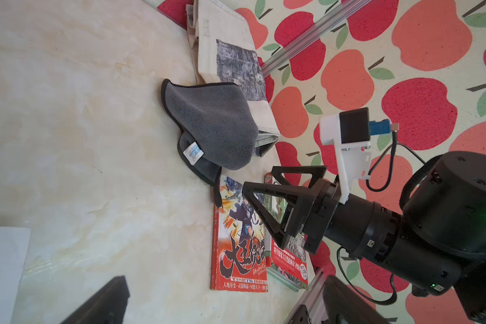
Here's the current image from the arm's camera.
How far forward, along the gripper's axis, is the red book at [240, 261] from the tips of the jaws?
Approx. 21.0 cm
Left or right: where is the red book at [240, 261] relative to the jaws?
Right
